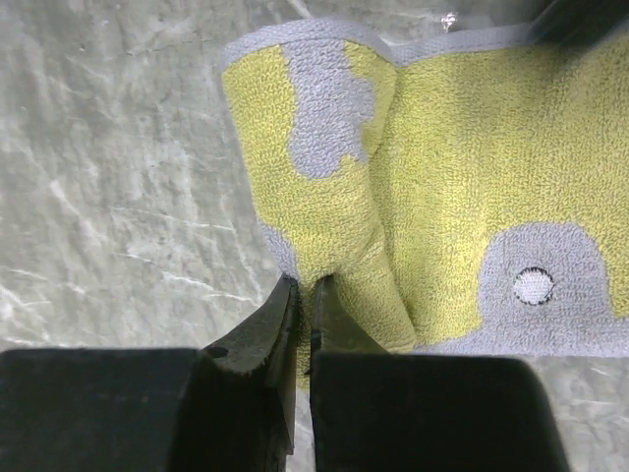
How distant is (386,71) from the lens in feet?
0.423

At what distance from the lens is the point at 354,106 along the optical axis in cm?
12.2

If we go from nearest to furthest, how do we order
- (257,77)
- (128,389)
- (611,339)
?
(128,389) → (257,77) → (611,339)

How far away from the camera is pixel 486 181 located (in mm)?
143

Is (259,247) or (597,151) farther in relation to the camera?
(259,247)

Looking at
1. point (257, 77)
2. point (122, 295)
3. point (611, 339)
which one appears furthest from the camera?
point (122, 295)

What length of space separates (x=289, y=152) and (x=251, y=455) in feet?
0.282

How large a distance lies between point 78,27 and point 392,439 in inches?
8.54

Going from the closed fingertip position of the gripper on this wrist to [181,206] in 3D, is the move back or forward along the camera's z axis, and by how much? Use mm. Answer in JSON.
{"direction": "forward", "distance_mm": 31}

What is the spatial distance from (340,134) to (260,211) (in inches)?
1.46

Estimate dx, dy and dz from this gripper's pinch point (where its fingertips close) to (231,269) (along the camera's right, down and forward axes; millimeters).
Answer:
(-37, -2, 32)

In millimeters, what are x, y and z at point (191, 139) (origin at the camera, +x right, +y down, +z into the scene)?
(-59, -43, 174)

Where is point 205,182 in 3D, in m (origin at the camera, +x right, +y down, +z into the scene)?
(-0.053, -0.023, 0.176)

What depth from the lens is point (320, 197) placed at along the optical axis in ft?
0.406

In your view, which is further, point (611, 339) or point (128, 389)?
point (611, 339)

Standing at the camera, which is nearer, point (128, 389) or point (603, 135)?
point (128, 389)

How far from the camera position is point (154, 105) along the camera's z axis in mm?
174

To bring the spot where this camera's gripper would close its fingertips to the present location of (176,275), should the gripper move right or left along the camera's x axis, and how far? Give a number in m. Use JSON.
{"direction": "left", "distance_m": 0.066}

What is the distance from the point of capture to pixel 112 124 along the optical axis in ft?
0.591

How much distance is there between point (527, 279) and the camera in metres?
0.147

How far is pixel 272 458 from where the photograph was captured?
0.236 feet

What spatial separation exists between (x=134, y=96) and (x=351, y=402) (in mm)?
186

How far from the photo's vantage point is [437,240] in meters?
0.150

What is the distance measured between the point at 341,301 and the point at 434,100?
81mm

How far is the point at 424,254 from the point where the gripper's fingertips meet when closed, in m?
0.047

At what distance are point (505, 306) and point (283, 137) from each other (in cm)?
10.6

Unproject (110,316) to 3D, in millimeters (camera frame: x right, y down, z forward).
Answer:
(-111, 43, 201)
